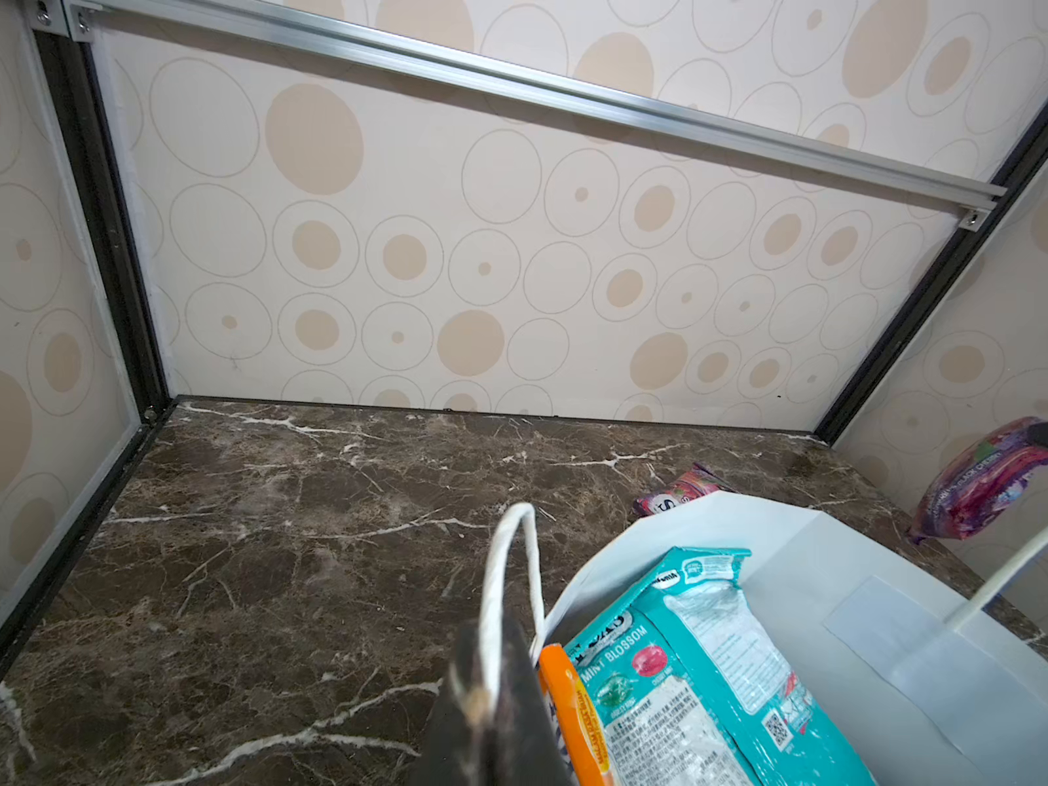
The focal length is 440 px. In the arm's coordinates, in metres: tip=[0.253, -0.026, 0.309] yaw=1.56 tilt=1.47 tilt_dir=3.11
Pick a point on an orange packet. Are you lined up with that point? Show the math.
Orange packet: pixel (560, 680)
Going straight down, the gripper lands at: (483, 646)
Error right in the image ≈ 0.050 m
Error up in the image ≈ 0.041 m (measured in the arm's xy plane; from this camera angle, the point appears below the landing spot)
Image right, in the arm's axes = (cos(yaw), sin(yaw)) = (cos(1.56), sin(1.56)) = (0.011, 1.000)
Image up, in the arm's axes = (-sin(yaw), cos(yaw)) = (-1.000, 0.011)
Move = error right × image right + error up × image up = 0.050 × (0.011, 1.000) + 0.041 × (-1.000, 0.011) = (-0.040, 0.050) m
Target = tip + move = (0.253, -0.026) + (-0.040, 0.050) = (0.213, 0.024) m
Length of the move = √((-0.040)² + 0.050²) = 0.064 m
Lined up (within 0.02 m)? 0.064 ≥ 0.02, so no
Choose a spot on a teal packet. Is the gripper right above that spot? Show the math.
Teal packet: pixel (709, 711)
Going straight down, the gripper lands at: (483, 646)
Error right in the image ≈ 0.125 m
Error up in the image ≈ 0.042 m (measured in the arm's xy plane; from this camera angle, the point appears below the landing spot)
Image right, in the arm's axes = (cos(yaw), sin(yaw)) = (cos(1.56), sin(1.56)) = (0.011, 1.000)
Image up, in the arm's axes = (-sin(yaw), cos(yaw)) = (-1.000, 0.011)
Move = error right × image right + error up × image up = 0.125 × (0.011, 1.000) + 0.042 × (-1.000, 0.011) = (-0.041, 0.125) m
Target = tip + move = (0.253, -0.026) + (-0.041, 0.125) = (0.212, 0.099) m
Length of the move = √((-0.041)² + 0.125²) = 0.132 m
Lined up (within 0.02 m)? 0.132 ≥ 0.02, so no
